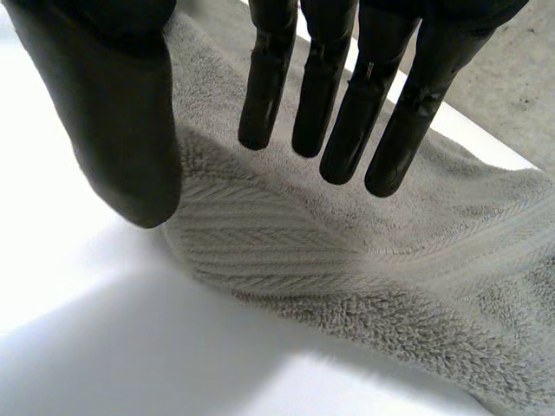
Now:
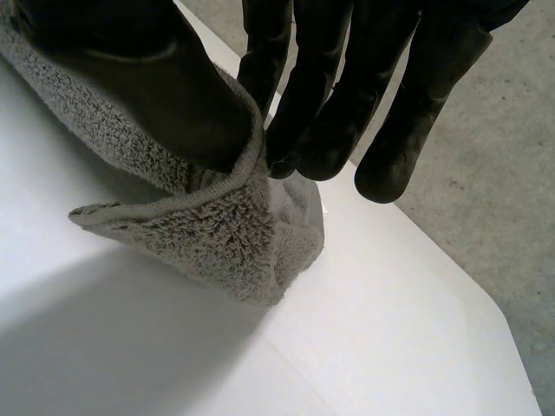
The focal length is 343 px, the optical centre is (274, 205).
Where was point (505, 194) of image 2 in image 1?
out of view
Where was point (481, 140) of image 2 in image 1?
out of view
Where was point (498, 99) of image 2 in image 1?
out of view
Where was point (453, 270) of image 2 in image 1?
out of view
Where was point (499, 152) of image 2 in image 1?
out of view
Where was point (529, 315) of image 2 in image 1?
out of view
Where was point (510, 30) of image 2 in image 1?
out of view
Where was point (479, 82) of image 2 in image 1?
out of view
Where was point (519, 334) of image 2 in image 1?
out of view
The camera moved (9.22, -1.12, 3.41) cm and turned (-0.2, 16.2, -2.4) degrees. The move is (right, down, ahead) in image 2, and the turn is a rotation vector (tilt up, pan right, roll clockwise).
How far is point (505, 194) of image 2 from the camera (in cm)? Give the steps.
In image 1: out of view, so can't triangulate
Estimated depth ≈ 61.1 cm
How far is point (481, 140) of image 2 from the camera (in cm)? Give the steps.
In image 1: out of view, so can't triangulate
Estimated depth ≈ 60.5 cm
